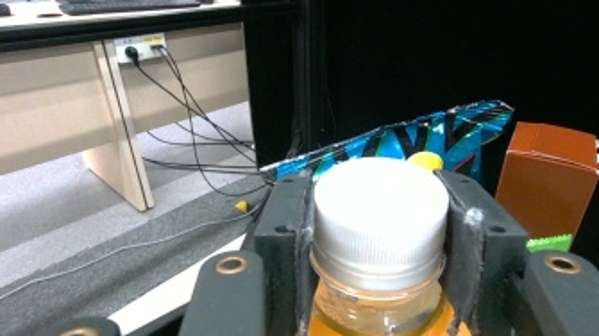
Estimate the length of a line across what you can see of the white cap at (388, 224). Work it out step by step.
Physical size ≈ 2.5 cm
Endpoints: (315, 221), (444, 228)
Apparent size = sqrt((444 - 315)^2 + (228 - 221)^2) = 129 px
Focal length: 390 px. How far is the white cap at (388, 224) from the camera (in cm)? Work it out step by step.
Distance = focal length * physical size / apparent size = 390 * 2.5 / 129 = 7.6 cm
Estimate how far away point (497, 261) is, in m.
0.072
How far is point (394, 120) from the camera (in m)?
1.238
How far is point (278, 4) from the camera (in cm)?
112.7
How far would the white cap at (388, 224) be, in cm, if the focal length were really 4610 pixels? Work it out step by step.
Distance = focal length * physical size / apparent size = 4610 * 2.5 / 129 = 89.3 cm
